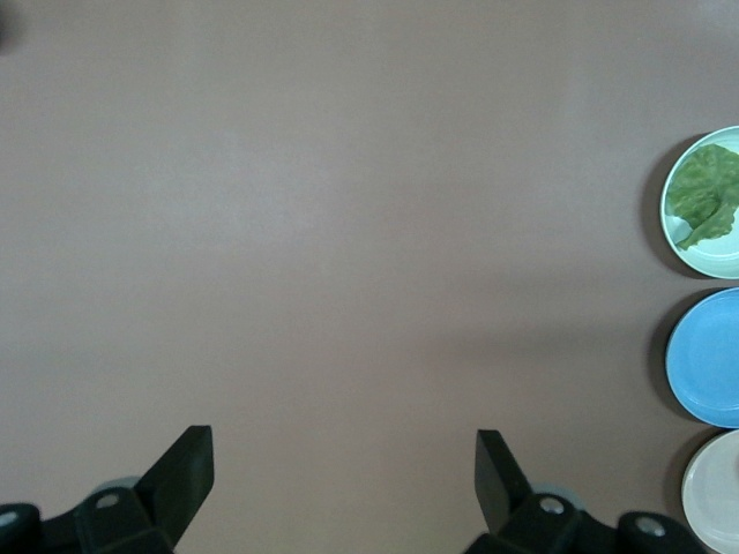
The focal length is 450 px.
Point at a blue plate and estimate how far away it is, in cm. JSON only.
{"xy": [704, 341], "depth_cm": 61.4}
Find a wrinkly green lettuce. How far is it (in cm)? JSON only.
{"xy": [704, 189], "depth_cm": 59.0}
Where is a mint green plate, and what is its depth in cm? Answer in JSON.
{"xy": [714, 256], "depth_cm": 60.3}
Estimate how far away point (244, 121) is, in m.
0.61
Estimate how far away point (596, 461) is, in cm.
64.4
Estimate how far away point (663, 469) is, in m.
0.64
